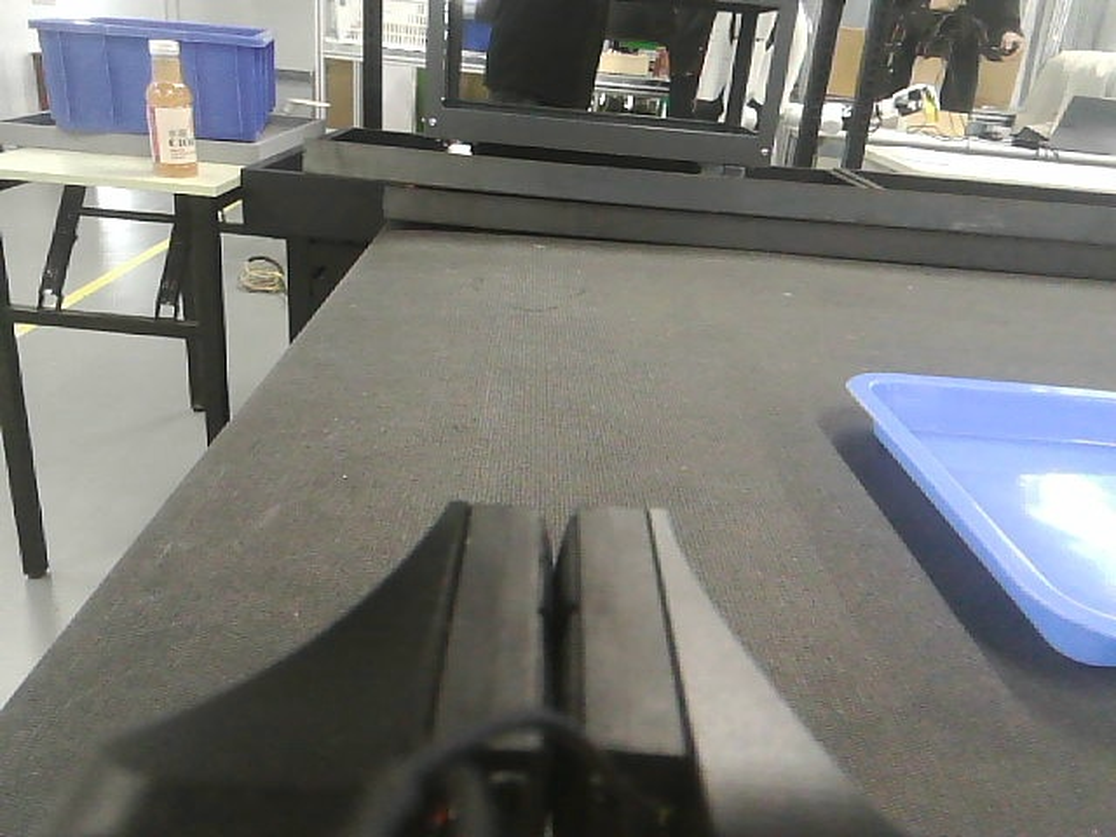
Query: whats closer to the camera the dark table or the bottle
Result: The dark table
Query: Next, the distance between the dark table and the bottle. (Unit: centimetres) Roughly is fine.
Result: 83 cm
Query: How long is the bottle, as best you can tell in centimetres? Roughly is fine.
Result: 19 cm
